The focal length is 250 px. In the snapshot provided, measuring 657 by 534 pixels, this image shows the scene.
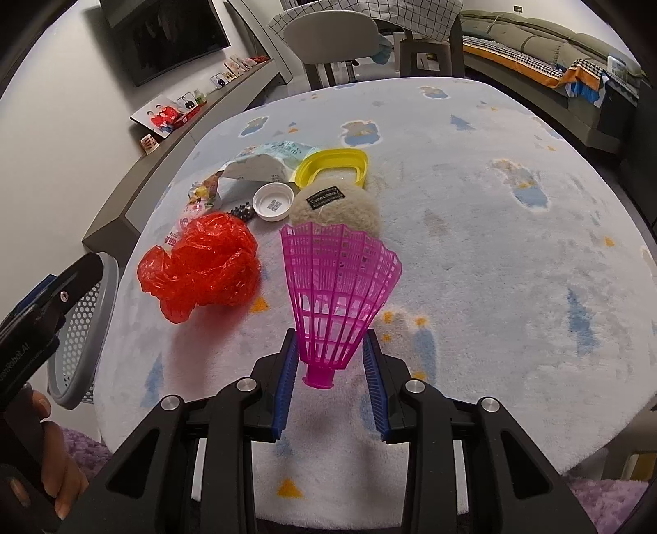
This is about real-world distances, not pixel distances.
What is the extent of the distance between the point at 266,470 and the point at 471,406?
130 millimetres

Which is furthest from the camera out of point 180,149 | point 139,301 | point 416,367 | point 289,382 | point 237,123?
point 180,149

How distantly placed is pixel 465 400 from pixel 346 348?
84 mm

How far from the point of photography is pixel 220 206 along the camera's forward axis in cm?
27.3

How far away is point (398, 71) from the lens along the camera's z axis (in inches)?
74.76

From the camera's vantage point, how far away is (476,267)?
0.16 metres

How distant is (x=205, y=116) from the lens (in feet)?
3.04

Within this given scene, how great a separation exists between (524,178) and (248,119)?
1.705 ft

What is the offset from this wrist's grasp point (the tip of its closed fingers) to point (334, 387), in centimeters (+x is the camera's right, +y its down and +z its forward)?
(0.2, 2.9, 1.5)

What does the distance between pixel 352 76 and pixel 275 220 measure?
41.50 inches

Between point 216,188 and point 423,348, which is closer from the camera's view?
point 423,348

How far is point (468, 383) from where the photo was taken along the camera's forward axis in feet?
0.41

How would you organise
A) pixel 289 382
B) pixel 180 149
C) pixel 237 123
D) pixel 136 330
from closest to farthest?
pixel 289 382 → pixel 136 330 → pixel 237 123 → pixel 180 149

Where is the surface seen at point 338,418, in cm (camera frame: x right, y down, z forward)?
(0.5, 8.2, 13.4)

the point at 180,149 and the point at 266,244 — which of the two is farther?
the point at 180,149

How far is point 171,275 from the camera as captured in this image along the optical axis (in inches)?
5.12

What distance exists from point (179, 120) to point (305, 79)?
85.29 inches

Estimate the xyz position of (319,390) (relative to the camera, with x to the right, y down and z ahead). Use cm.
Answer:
(-0.6, 6.8, 14.6)

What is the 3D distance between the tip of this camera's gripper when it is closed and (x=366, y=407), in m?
0.04

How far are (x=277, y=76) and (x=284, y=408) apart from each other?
3231 millimetres

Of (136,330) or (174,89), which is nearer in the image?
(136,330)

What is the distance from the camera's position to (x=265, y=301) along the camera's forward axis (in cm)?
18.9

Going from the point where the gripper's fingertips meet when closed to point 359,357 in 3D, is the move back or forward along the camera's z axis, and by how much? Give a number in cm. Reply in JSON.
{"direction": "forward", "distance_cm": 2.2}

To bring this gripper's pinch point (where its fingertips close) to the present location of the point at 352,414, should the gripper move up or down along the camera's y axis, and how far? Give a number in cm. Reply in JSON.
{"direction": "down", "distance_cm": 4.2}

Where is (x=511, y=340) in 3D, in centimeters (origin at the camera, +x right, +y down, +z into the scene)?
(11.8, 3.9, 13.0)

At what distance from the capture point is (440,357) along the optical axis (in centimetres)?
13.9

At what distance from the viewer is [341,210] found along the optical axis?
0.16 m
